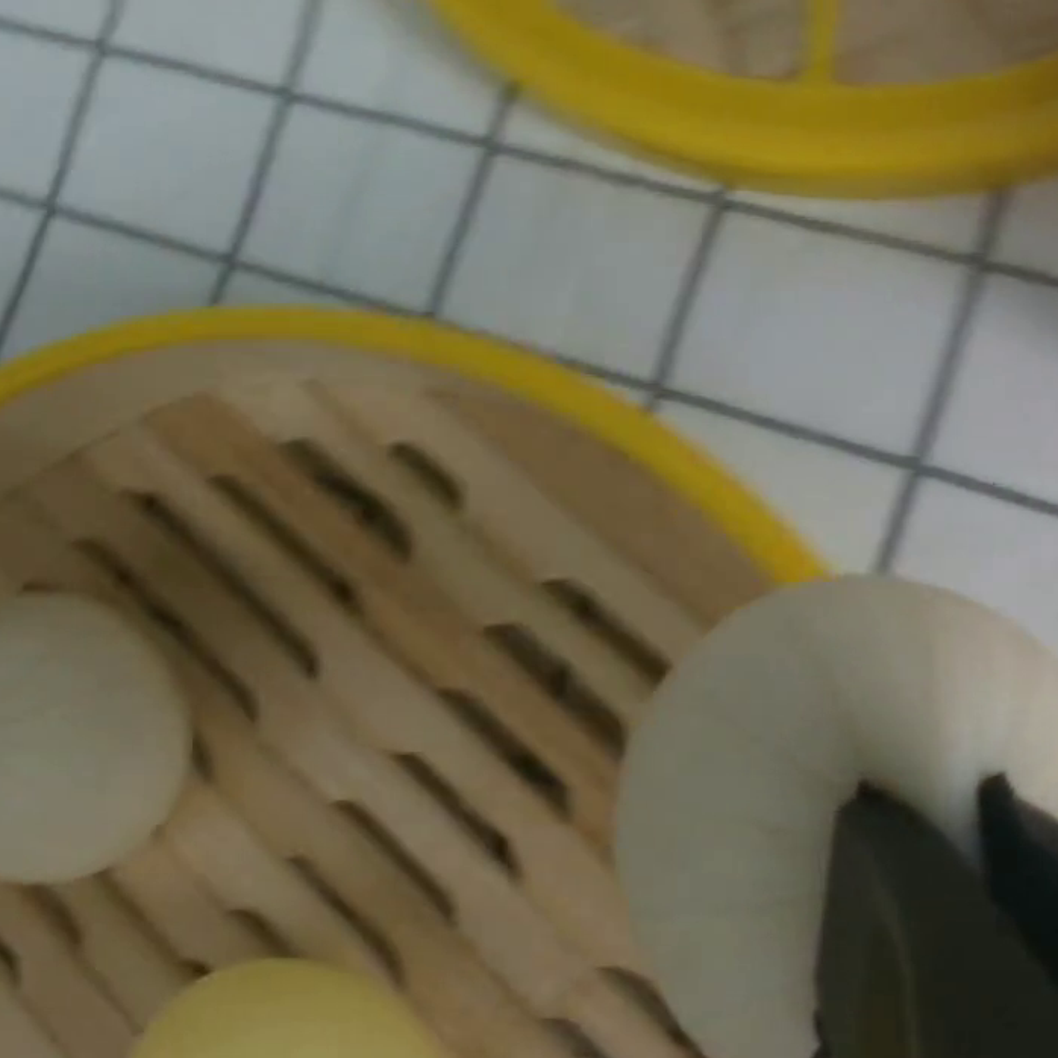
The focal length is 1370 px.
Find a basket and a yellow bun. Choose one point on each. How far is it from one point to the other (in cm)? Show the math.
Basket: pixel (419, 550), depth ≈ 24.2 cm
Yellow bun: pixel (284, 1025), depth ≈ 21.2 cm
Difference in the image plane ≈ 7.7 cm
Depth difference = 24.2 - 21.2 = 3.0 cm
Total distance = √(difference in the image plane² + depth difference²) = √(7.7² + 3.0²) = 8.3 cm
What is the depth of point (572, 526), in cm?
23.2
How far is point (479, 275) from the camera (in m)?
0.273
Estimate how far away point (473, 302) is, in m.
0.273
